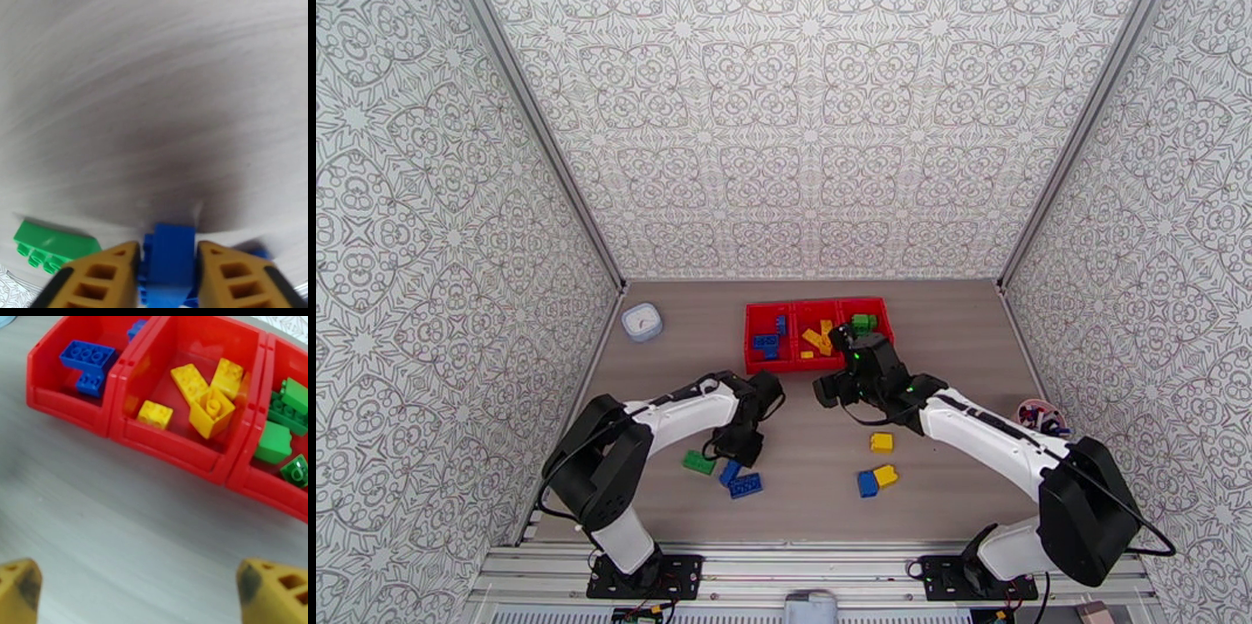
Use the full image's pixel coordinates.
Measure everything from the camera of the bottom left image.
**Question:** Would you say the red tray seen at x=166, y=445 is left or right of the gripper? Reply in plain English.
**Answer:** For alignment with the red tray seen at x=166, y=445, the direction of travel is right.

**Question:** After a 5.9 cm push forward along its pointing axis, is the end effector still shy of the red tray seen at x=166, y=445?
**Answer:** Yes

